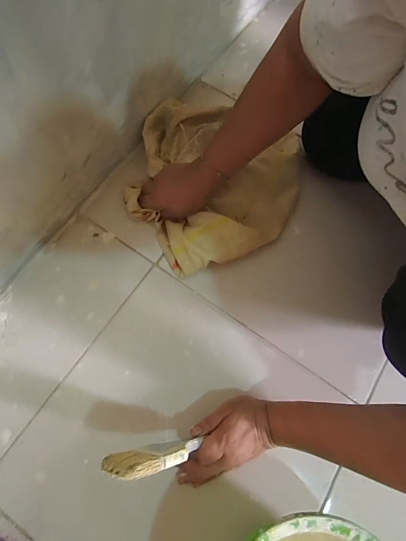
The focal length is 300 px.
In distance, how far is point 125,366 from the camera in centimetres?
45.1

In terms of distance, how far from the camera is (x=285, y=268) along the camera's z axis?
21.50 inches

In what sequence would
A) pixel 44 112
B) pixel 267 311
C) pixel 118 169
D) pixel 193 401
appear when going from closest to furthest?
pixel 44 112, pixel 193 401, pixel 267 311, pixel 118 169

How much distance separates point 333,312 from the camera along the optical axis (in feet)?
1.746

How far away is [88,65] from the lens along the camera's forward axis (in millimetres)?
385

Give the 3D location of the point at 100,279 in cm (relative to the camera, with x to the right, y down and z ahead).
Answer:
(-17.6, 1.6, 49.6)

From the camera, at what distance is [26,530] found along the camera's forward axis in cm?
37.3

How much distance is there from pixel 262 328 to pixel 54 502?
38.7 centimetres

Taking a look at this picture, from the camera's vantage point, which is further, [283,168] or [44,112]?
[283,168]

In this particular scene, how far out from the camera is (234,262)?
0.528 m

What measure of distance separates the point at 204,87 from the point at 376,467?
0.723 m

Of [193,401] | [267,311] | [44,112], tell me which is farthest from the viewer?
[267,311]

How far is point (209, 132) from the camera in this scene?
0.546m

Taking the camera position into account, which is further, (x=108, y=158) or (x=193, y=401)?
(x=108, y=158)

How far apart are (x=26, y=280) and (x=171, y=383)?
11.69 inches

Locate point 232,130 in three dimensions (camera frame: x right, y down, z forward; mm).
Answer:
(42, -207, 448)

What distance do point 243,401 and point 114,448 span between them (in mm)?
196

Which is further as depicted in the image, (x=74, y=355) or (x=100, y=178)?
(x=100, y=178)

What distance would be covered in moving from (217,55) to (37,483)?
0.910 metres

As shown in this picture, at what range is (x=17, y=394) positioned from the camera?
0.424m

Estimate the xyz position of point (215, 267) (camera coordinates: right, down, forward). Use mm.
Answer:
(20, -4, 521)

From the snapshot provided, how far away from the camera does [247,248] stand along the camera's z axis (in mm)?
518

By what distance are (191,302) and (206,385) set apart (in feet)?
0.438
